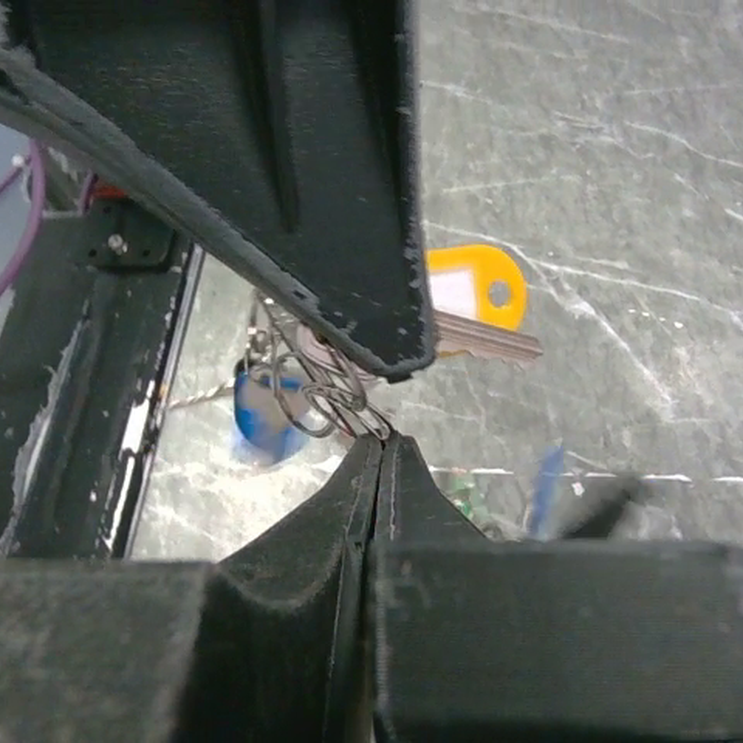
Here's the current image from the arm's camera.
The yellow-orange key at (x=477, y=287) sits forty-one millimetres from the gripper's fingertips.
